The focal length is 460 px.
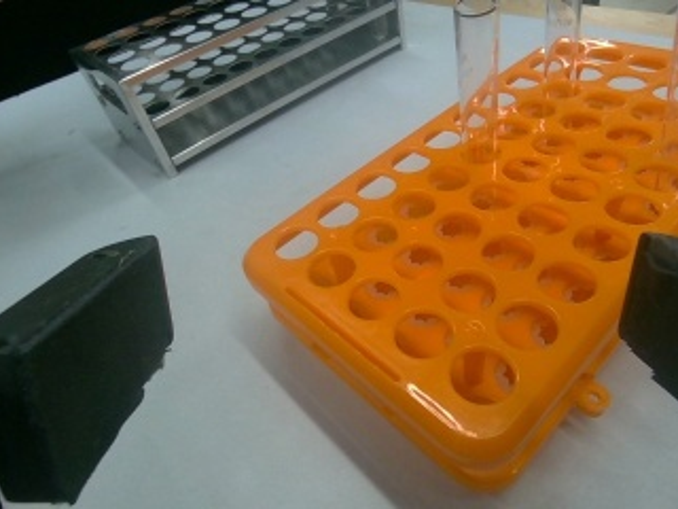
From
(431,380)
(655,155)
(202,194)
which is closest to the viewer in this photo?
(431,380)

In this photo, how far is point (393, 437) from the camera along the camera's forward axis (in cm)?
17.2

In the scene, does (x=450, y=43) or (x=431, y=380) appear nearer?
(x=431, y=380)

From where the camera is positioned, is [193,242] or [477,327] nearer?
[477,327]

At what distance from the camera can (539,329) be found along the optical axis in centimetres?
14.1

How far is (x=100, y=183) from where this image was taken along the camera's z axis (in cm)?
34.8

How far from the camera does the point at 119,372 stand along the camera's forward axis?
0.249ft

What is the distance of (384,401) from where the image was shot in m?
0.138

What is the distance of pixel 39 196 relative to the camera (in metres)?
0.351

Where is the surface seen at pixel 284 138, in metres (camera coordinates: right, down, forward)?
(-0.039, -0.085, 0.343)

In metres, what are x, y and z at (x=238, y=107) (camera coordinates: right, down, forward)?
(-0.074, -0.109, 0.346)

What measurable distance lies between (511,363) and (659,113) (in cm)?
15.9

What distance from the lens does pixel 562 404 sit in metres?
0.148

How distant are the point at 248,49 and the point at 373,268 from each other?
255mm

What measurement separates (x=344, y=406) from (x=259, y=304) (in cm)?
7.3

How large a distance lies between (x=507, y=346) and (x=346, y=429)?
0.076 meters

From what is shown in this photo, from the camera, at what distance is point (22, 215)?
1.104 feet
